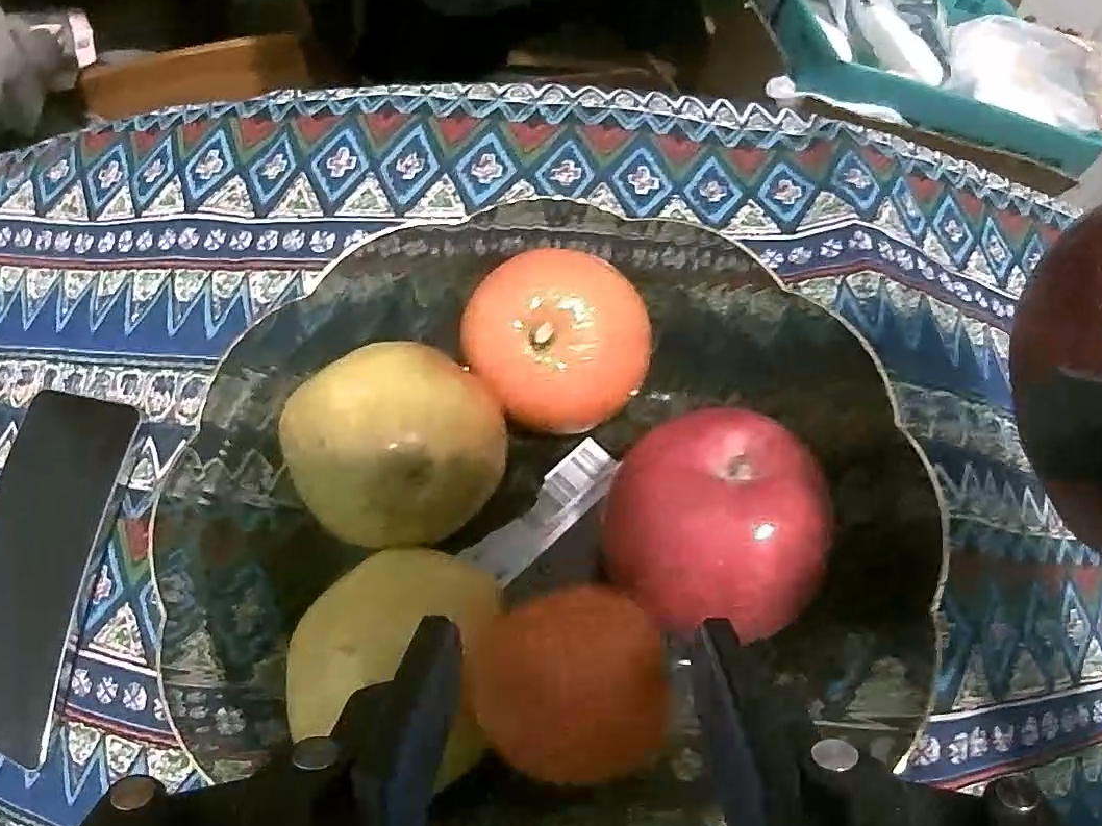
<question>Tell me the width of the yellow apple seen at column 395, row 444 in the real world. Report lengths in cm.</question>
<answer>It measures about 6 centimetres.</answer>
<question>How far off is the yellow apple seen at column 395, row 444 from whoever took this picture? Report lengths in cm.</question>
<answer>Approximately 16 centimetres.</answer>
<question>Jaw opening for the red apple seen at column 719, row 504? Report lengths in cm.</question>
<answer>About 6 centimetres across.</answer>
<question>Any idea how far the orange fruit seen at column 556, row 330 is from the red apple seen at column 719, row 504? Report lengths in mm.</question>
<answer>I'd say 74 millimetres.</answer>
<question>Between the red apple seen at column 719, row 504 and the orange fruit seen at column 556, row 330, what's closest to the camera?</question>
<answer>Looks like the red apple.</answer>
